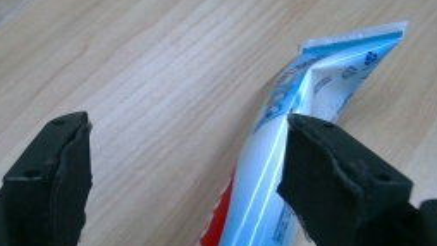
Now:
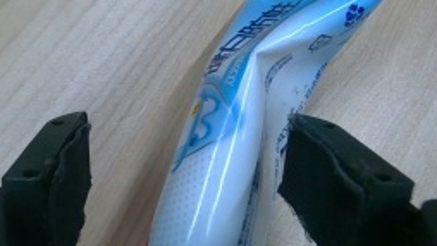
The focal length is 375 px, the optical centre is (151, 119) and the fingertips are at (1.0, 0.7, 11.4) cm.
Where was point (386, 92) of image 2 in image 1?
[392, 125]
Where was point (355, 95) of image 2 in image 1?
[370, 124]
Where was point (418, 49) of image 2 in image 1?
[415, 101]
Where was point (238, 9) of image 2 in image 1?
[293, 59]
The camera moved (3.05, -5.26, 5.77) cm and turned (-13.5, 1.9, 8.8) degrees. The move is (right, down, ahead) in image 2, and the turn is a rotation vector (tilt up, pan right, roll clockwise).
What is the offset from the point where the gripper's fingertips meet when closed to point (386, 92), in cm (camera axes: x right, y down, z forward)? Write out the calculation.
In image 1: (392, 125)
Lens distortion: small
With the camera's turn undone = (392, 125) rotated by (13.5, -1.9, -8.8) degrees = (374, -1)
Shift in y = -1 − 92 = -93 px
Pixels from centre = -1 − 119 = -120 px
Depth = (focal length × move down − pixels from centre × move ahead) ÷ shift = (375 × (-5.26) − (-120) × 5.77) ÷ (-93) = (-1972.5 − (-692.4)) ÷ (-93) = -1280.1 ÷ (-93) = 13.8 cm
Right of the camera = (x − centre x) × depth ÷ focal length = (386 − 151) × 13.8 ÷ 375 = 8.6 cm
Down from the camera = (y − centre y) × depth ÷ focal length = (92 − 119) × 13.8 ÷ 375 = -1.0 cm
From the fingertips = (right, down, depth) − fingertips = (8.6, -1.0, 13.8) − (1.0, 0.7, 11.4) = (7.6, -1.7, 2.4) cm
Is that point where the fingertips would close? no
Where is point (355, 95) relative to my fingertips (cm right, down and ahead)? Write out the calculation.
In image 1: (370, 124)
Lens distortion: small
With the camera's turn undone = (370, 124) rotated by (13.5, -1.9, -8.8) degrees = (352, 2)
Shift in y = 2 − 95 = -93 px
Pixels from centre = 2 − 119 = -117 px
Depth = (focal length × move down − pixels from centre × move ahead) ÷ shift = (375 × (-5.26) − (-117) × 5.77) ÷ (-93) = (-1972.5 − (-675.09)) ÷ (-93) = -1297.41 ÷ (-93) = 14.0 cm
Right of the camera = (x − centre x) × depth ÷ focal length = (355 − 151) × 14.0 ÷ 375 = 7.6 cm
Down from the camera = (y − centre y) × depth ÷ focal length = (95 − 119) × 14.0 ÷ 375 = -0.9 cm
From the fingertips = (right, down, depth) − fingertips = (7.6, -0.9, 14.0) − (1.0, 0.7, 11.4) = (6.6, -1.6, 2.6) cm
Is that point where the fingertips would close? no
